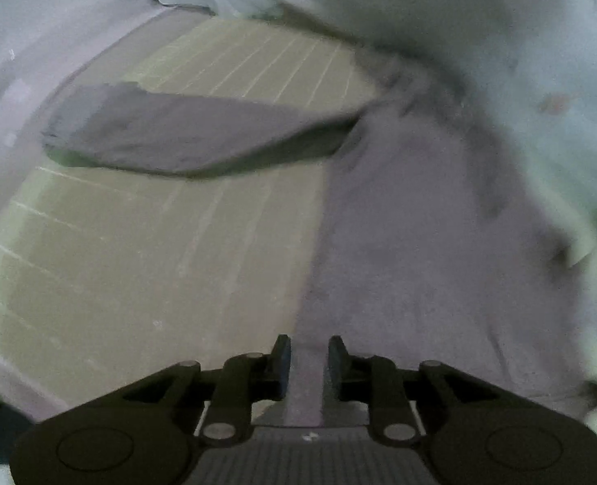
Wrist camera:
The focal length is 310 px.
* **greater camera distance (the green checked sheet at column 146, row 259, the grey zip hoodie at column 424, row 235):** The grey zip hoodie
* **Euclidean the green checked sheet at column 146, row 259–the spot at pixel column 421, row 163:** 11.7 in
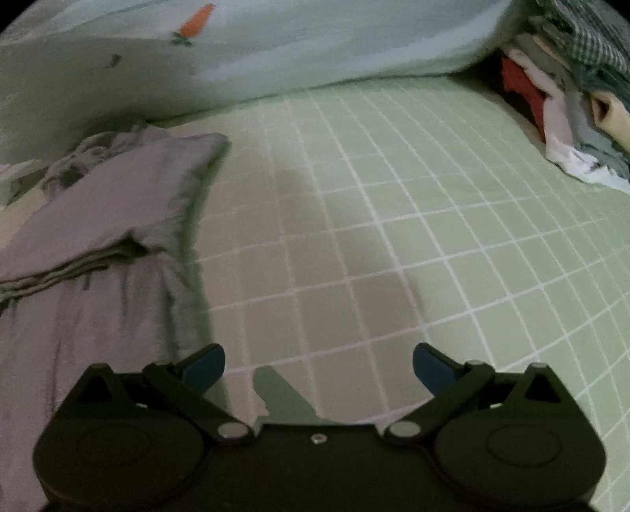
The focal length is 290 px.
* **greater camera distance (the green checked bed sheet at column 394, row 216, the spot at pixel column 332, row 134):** The spot at pixel column 332, row 134
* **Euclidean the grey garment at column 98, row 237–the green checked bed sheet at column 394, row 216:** 10.1 in
